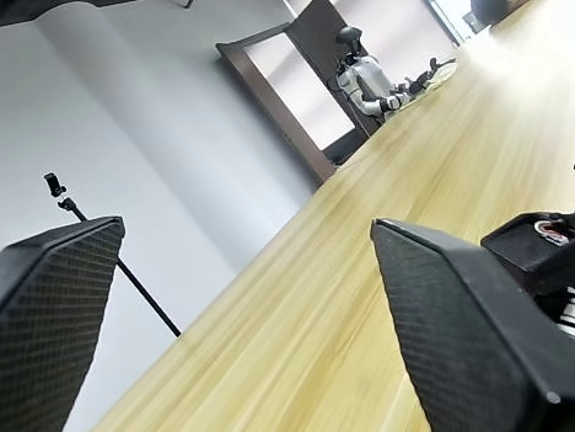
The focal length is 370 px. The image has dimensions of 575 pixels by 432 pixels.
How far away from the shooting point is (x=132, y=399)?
0.770 metres

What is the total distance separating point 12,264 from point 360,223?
75.4 cm

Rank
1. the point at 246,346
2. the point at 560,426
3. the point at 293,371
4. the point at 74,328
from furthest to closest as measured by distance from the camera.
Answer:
the point at 246,346
the point at 293,371
the point at 74,328
the point at 560,426

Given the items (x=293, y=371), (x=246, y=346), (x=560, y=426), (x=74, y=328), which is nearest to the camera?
(x=560, y=426)

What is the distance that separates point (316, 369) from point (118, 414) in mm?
537

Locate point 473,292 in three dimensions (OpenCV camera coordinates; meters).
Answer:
(0.030, 0.012, 0.063)

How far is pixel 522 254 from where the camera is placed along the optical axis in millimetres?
209

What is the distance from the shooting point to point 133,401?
0.749m

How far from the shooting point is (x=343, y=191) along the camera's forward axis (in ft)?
3.937

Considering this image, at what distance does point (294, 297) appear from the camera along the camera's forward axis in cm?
67.9

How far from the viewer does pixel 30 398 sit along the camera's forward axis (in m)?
0.059

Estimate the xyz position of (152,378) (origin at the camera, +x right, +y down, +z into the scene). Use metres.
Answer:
(-0.294, 0.354, 0.799)

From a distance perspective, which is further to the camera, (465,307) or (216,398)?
(216,398)

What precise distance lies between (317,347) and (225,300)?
1.762 ft

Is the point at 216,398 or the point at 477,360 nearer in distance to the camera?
the point at 477,360

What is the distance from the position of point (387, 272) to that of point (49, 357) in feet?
0.244

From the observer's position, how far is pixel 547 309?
0.843 ft

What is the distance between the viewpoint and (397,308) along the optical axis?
0.295ft

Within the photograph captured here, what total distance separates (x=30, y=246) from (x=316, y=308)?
1.769 feet

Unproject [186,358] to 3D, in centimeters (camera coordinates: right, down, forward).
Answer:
(-21.4, 30.0, 77.4)

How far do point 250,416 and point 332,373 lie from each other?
116mm

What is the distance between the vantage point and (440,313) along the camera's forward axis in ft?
0.232
